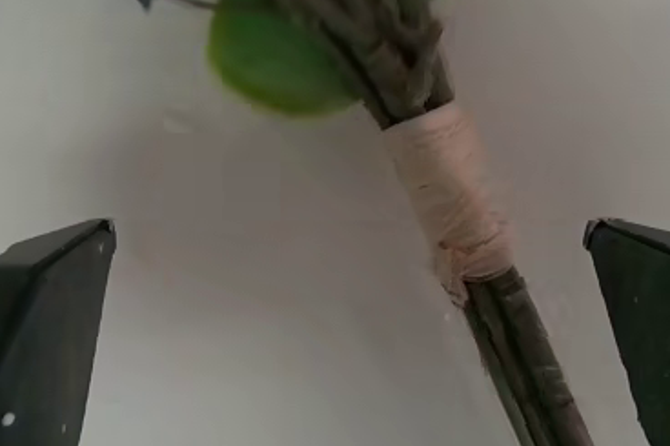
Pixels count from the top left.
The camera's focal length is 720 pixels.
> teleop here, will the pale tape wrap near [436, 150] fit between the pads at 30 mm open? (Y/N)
Y
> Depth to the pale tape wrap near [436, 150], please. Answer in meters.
Around 0.112 m
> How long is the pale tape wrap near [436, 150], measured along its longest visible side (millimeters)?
Around 28 mm
